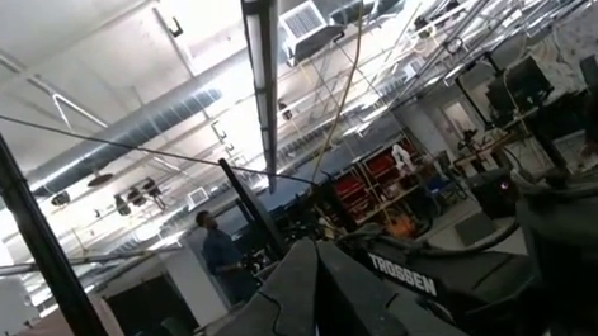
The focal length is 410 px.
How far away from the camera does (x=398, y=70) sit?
536.5cm

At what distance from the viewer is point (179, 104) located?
3.927 m

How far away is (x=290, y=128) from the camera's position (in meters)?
5.307

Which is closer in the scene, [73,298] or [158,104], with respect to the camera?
[73,298]

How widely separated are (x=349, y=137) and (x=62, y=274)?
482.8 cm

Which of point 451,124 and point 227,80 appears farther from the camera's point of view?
point 451,124

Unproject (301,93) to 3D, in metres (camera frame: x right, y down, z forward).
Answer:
(0.024, -0.935, 5.206)

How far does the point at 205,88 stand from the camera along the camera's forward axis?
12.872 ft

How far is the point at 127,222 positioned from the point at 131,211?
149 millimetres

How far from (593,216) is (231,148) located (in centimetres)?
498.7

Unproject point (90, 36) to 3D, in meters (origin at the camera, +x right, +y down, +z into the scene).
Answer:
(-1.462, -0.926, 2.834)

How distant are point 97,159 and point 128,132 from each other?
399 mm

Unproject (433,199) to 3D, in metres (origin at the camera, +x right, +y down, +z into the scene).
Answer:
(1.694, 0.406, 5.250)

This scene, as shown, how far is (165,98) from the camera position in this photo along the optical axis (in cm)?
391.0

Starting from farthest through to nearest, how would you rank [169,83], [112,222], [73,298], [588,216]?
[112,222]
[169,83]
[73,298]
[588,216]

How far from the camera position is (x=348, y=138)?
5361mm

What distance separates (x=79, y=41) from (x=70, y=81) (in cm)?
45.8

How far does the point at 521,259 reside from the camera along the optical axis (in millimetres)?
329

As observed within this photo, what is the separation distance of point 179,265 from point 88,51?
9.077 ft

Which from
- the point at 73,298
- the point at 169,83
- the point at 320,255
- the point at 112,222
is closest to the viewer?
the point at 320,255

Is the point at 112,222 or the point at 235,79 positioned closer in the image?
the point at 235,79

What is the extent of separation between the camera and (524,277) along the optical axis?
29.8 cm

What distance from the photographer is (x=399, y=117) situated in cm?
536.6
